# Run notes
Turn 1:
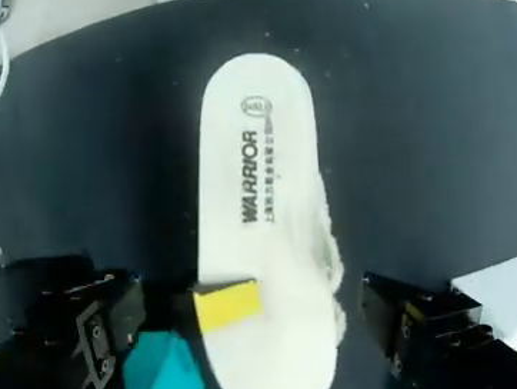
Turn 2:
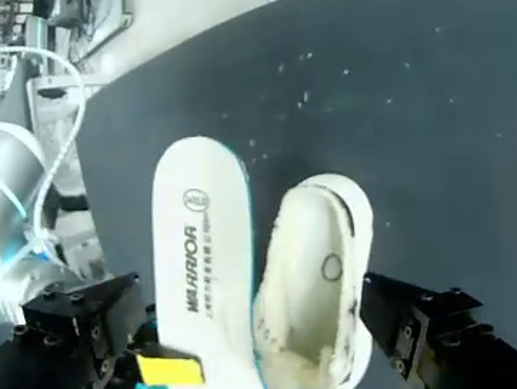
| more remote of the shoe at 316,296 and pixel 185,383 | the shoe at 316,296 |
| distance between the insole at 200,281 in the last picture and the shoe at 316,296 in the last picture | 17.1 centimetres |
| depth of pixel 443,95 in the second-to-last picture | 29.6 centimetres |
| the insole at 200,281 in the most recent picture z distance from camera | 15.6 centimetres |
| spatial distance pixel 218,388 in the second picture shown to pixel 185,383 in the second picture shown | 2.1 centimetres |
